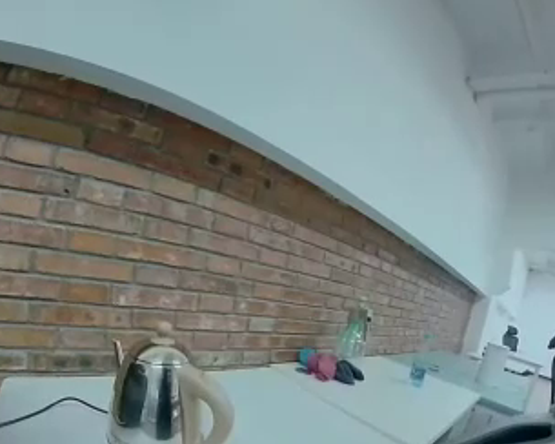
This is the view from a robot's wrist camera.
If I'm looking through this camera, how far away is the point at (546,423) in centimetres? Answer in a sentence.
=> It's about 9.6 centimeters away.
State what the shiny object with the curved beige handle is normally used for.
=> It is normally used for boiling water.
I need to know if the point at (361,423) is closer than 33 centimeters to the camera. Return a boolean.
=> False
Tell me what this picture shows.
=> A shiny kettle stands on a white table along a partly exposed brick wall, with some small colorful items and clear containers farther down.
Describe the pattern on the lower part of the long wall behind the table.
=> It has rows of reddish-brown bricks separated by pale mortar lines.
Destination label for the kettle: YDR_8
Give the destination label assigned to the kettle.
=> YDR_8
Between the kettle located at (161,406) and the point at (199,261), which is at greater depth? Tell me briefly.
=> The point at (199,261), I'd say.
